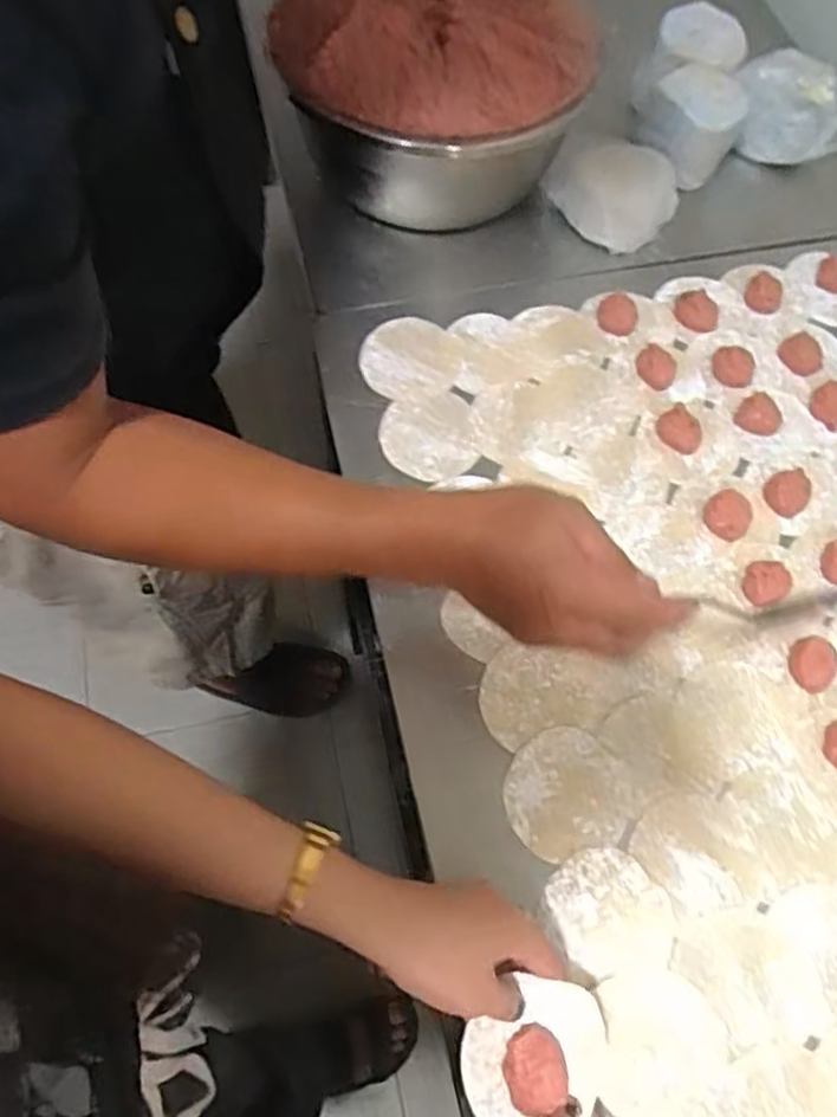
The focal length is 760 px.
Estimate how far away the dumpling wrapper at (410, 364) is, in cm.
63.7
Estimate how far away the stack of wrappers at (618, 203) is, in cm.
70.5
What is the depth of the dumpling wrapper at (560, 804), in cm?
50.3
